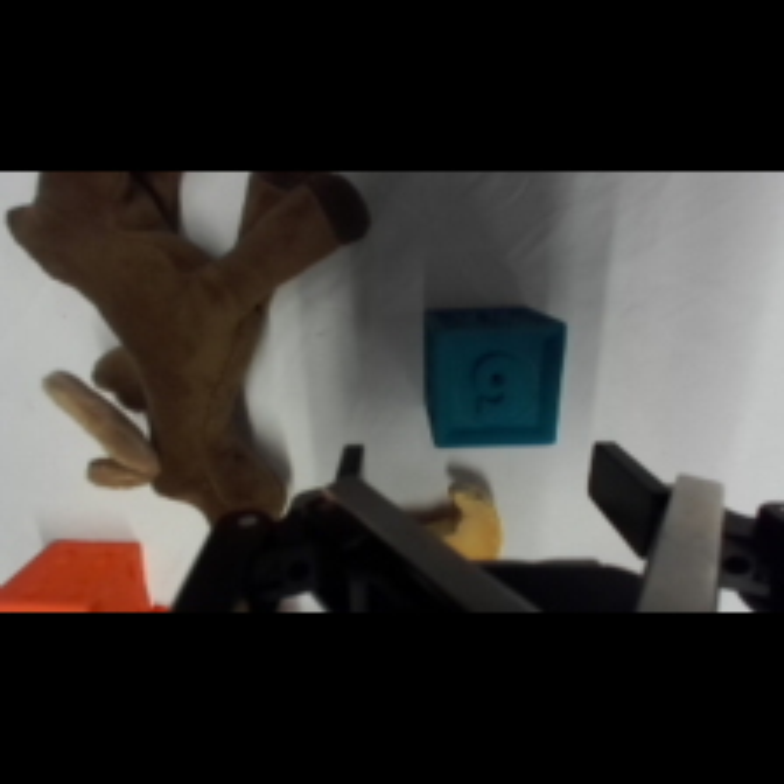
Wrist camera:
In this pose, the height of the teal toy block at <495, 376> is 5.0 cm.
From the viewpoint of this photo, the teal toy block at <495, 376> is 18.6 cm away.
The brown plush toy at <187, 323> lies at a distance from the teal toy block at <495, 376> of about 13.2 cm.
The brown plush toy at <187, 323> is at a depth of 17.4 cm.
